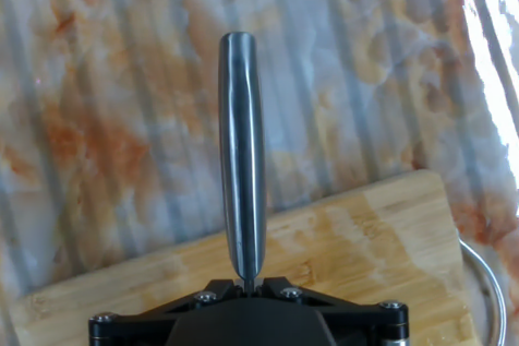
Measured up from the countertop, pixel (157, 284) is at 0.7 inches.
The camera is 15.1 inches above the countertop.
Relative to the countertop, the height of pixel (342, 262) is 0.7 inches.
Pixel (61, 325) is 0.7 inches above the countertop.
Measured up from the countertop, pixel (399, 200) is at 0.7 inches.
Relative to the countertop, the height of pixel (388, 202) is 0.7 inches.
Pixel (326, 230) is 0.7 inches above the countertop.
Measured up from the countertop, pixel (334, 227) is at 0.7 inches.
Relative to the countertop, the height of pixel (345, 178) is 0.0 inches.
